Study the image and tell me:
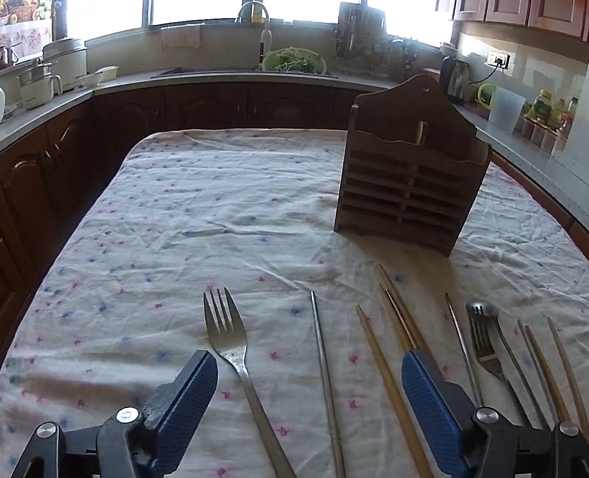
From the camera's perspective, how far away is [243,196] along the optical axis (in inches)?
15.40

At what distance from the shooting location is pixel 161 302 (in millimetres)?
243

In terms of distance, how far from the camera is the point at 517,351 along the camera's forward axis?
0.22 m

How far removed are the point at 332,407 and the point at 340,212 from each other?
210mm

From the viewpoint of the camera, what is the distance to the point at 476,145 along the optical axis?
0.944 feet

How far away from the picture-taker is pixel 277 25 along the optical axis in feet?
4.71

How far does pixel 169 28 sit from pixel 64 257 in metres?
1.69

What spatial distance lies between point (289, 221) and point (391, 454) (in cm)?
26.0

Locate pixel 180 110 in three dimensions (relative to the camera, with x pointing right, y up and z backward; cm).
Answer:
(-47.8, 55.3, -117.7)

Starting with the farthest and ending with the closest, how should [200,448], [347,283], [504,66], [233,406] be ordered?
1. [504,66]
2. [347,283]
3. [233,406]
4. [200,448]

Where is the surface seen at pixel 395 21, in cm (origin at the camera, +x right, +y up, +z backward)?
(60.8, 139.7, -153.7)

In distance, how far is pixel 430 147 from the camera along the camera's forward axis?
0.32 metres

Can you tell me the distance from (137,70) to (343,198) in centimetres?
179.4

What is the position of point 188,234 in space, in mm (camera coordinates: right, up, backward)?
(-113, 6, -319)

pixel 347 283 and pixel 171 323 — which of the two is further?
pixel 347 283

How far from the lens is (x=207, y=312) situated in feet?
0.75

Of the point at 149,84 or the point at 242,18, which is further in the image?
the point at 242,18

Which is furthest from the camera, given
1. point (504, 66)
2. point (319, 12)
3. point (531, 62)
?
point (319, 12)

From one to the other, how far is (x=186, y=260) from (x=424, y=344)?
8.97 inches

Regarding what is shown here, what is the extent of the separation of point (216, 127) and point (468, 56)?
1.63 meters

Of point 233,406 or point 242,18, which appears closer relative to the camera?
point 233,406

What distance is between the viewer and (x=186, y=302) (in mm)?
245

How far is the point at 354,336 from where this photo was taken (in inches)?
9.13
